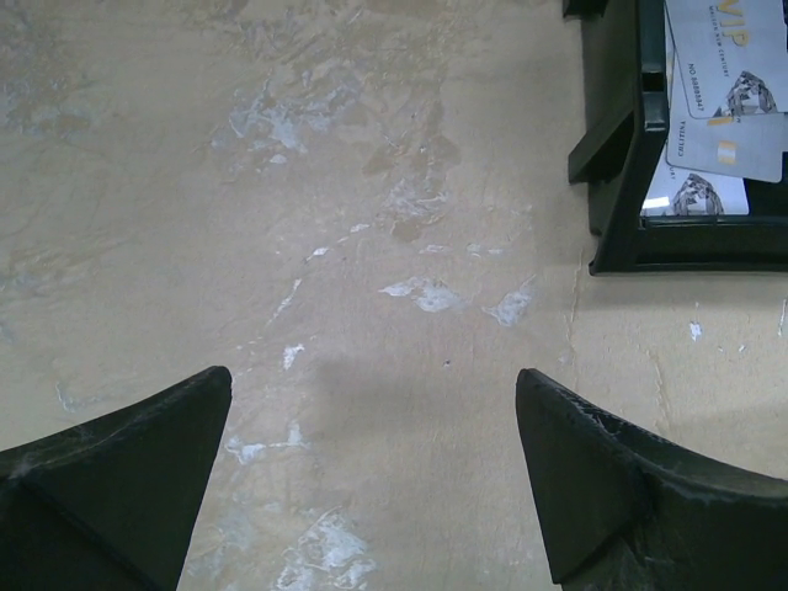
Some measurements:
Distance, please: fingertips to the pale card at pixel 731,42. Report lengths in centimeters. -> 24.2 cm.
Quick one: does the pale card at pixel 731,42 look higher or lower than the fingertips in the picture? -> Higher.
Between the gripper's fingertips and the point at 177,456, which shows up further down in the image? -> The point at 177,456.
